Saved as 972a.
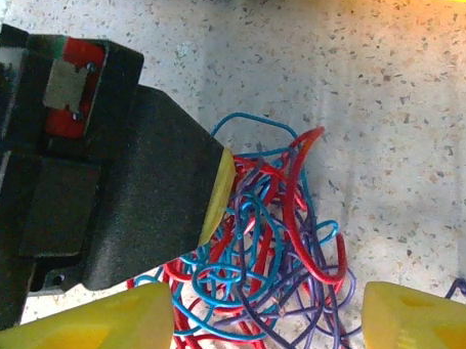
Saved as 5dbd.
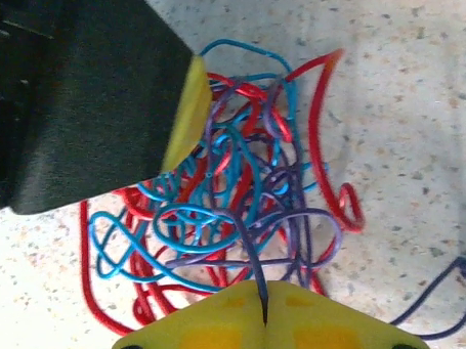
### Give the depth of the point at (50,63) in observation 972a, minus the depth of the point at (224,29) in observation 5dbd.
-0.095 metres

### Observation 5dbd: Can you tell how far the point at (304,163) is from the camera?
0.153 metres

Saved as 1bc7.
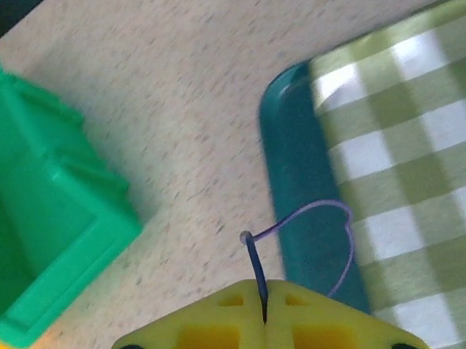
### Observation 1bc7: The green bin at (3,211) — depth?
0.367 metres

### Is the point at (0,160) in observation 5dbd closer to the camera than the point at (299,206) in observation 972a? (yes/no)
yes

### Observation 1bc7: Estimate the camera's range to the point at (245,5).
0.318 metres

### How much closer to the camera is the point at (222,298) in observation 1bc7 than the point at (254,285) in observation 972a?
0.093 metres

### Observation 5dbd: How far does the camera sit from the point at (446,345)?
0.132 metres

